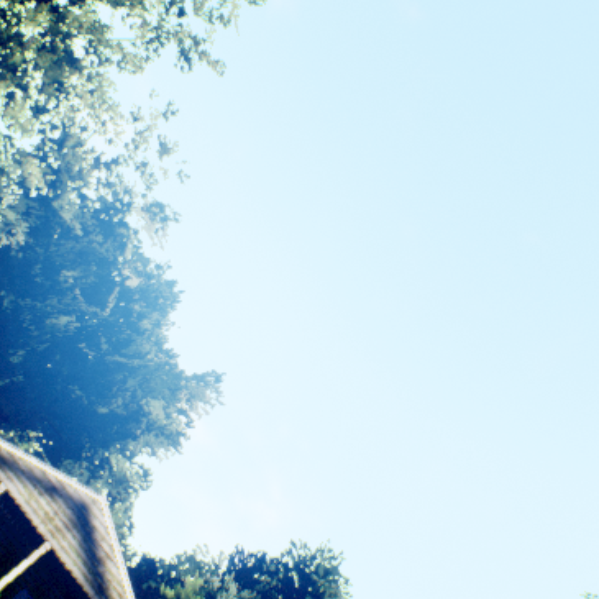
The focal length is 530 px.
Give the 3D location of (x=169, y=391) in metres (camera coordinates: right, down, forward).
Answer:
(-14.03, 9.96, 54.10)

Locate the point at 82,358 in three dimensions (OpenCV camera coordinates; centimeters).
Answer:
(-2280, 631, 5226)

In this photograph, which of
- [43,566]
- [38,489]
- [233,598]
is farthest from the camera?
[233,598]

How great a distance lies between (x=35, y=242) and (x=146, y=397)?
18697mm

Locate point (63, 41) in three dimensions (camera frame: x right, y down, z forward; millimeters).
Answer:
(-8792, -9399, 19138)

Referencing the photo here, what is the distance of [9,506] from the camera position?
58.8ft

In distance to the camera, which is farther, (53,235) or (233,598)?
(53,235)

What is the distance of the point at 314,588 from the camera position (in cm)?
5002

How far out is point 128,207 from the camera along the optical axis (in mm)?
54405

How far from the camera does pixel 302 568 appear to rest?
52461mm

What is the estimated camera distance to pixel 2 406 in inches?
1950

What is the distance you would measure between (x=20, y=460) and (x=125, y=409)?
35.2m

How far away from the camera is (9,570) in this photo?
1938cm

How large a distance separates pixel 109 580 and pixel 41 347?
35.0 metres

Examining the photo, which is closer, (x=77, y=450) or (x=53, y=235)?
(x=53, y=235)

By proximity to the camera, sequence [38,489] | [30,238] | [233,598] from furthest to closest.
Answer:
1. [30,238]
2. [233,598]
3. [38,489]

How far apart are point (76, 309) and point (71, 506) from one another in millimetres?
33092

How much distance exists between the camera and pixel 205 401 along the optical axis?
55571 mm

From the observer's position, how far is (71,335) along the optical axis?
49.3 meters

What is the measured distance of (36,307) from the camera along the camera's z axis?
45.3 metres

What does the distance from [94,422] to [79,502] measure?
33196 mm

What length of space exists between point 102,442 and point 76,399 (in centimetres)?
714
